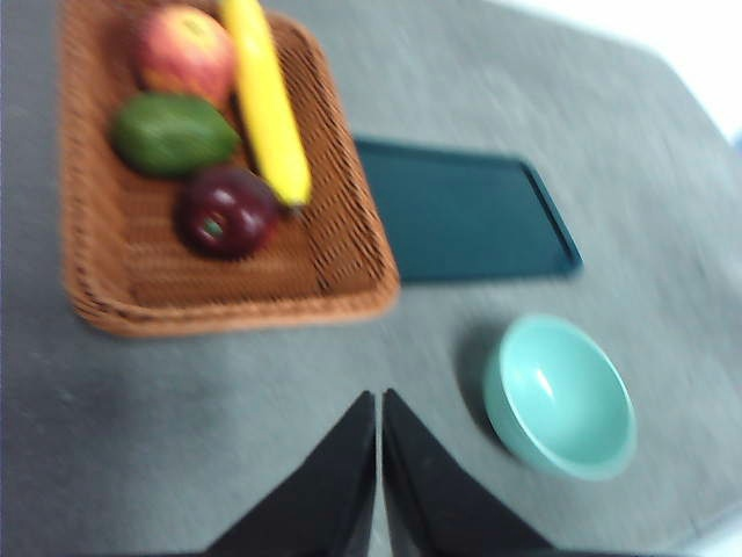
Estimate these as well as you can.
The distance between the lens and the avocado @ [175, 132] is thirty-four centimetres.
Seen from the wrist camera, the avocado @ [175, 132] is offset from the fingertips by thirteen centimetres to the left.
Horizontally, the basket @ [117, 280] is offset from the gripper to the left.
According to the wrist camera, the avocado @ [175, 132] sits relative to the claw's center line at four centimetres up.
